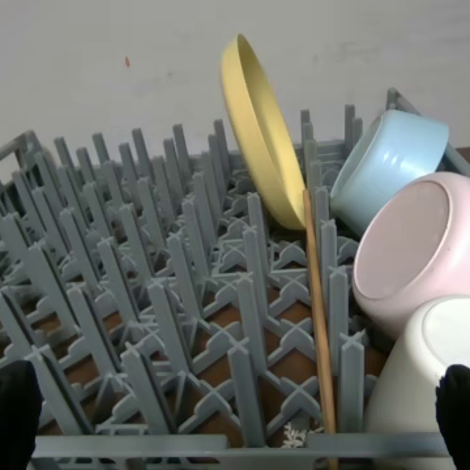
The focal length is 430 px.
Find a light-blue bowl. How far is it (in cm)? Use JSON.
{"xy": [397, 152], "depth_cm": 31.8}
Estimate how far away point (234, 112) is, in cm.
30.3
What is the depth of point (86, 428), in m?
0.253
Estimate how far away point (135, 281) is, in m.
0.387
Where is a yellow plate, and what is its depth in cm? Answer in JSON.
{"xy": [260, 131], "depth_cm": 30.2}
